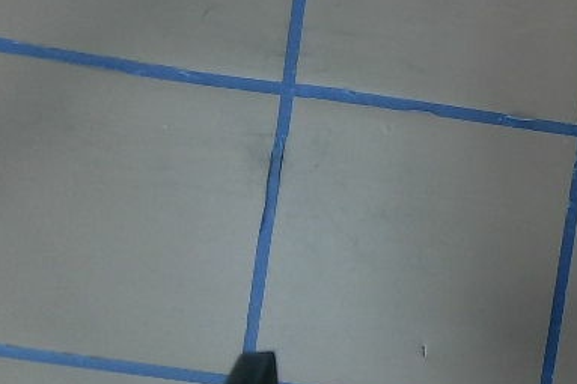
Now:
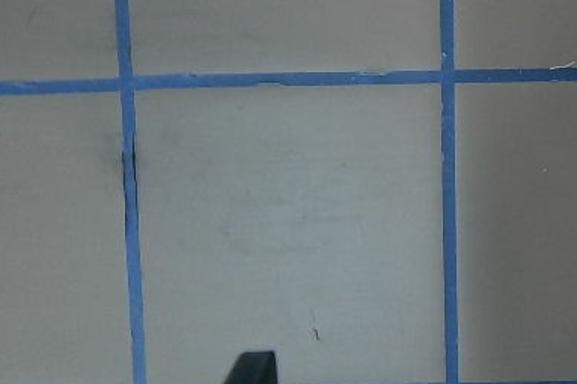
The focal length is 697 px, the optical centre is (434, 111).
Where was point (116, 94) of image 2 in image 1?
[276, 97]
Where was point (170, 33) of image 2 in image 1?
[338, 50]
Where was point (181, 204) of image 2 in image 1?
[318, 209]
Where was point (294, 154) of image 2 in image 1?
[432, 180]
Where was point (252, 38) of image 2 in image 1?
[413, 67]
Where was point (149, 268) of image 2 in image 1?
[276, 266]
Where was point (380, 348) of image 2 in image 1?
[479, 373]
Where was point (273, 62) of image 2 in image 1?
[428, 92]
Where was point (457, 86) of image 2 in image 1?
out of view
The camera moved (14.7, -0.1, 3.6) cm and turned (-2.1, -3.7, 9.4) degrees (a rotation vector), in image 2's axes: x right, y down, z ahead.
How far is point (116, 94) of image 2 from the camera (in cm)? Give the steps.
Match in image 1: (276, 97)
Lens distortion: small
Without the rotation = (276, 97) rotated by (2.1, 3.7, -9.4) degrees = (320, 94)
Parallax in x = 320 - 116 = 204 px
Pixels from centre = 320 - 434 = -114 px
Depth = (focal length * move right - pixels from centre * move ahead) / parallax = (697 * 14.7 - (-114) * 3.6) / 204 = (10245.9 - (-410.4)) / 204 = 10656.3 / 204 = 52.2 cm
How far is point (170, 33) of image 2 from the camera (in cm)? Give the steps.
Match in image 1: (338, 50)
Lens distortion: small
Without the rotation = (338, 50) rotated by (2.1, 3.7, -9.4) degrees = (372, 38)
Parallax in x = 372 - 170 = 202 px
Pixels from centre = 372 - 434 = -62 px
Depth = (focal length * move right - pixels from centre * move ahead) / parallax = (697 * 14.7 - (-62) * 3.6) / 202 = (10245.9 - (-223.2)) / 202 = 10469.1 / 202 = 51.8 cm
